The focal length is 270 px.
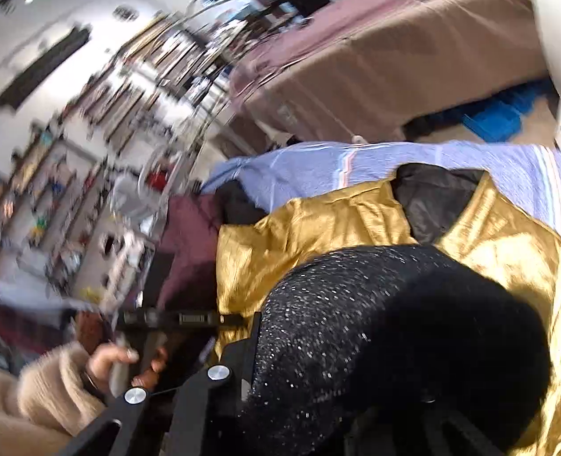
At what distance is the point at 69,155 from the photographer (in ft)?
8.688

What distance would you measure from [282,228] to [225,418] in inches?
12.99

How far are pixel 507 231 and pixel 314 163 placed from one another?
1.121ft

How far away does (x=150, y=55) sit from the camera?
332.8cm

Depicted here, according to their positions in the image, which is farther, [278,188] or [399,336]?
[278,188]

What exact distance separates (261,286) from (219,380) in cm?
28.2

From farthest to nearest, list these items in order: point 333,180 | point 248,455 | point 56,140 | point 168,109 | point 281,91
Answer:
point 168,109 > point 56,140 > point 281,91 > point 333,180 > point 248,455

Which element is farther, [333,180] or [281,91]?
[281,91]

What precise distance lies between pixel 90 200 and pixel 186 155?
7.992ft

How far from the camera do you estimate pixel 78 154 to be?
272.8cm

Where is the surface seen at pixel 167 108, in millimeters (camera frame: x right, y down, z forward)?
(-1675, -1830, 3560)

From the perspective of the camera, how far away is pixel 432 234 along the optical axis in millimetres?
254

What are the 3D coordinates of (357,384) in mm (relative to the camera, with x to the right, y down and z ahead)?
(21, 42, 64)

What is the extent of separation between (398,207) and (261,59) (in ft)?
3.880

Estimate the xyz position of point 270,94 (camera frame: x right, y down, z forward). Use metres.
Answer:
(-0.045, -0.594, 1.111)

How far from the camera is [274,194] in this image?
51.7cm

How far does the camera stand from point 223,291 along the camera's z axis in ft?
1.183

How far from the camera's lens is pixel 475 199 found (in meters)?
0.214

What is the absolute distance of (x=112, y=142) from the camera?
10.019ft

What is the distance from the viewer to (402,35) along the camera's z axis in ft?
2.388

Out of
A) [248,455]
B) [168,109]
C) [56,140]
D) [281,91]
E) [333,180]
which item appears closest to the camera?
[248,455]

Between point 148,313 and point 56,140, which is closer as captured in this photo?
point 148,313

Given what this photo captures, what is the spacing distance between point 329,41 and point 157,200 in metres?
0.969
